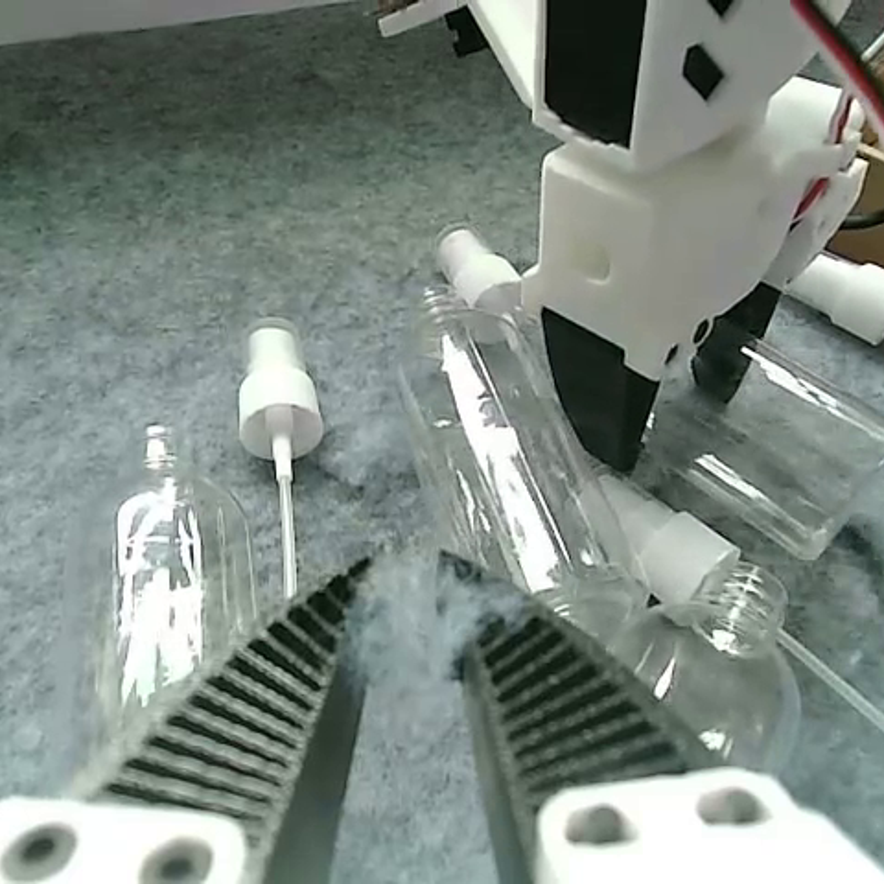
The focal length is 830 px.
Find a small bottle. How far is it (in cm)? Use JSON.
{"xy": [161, 569], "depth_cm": 21.0}
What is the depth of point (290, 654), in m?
0.107
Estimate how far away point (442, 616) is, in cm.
11.6
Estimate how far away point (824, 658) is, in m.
0.207
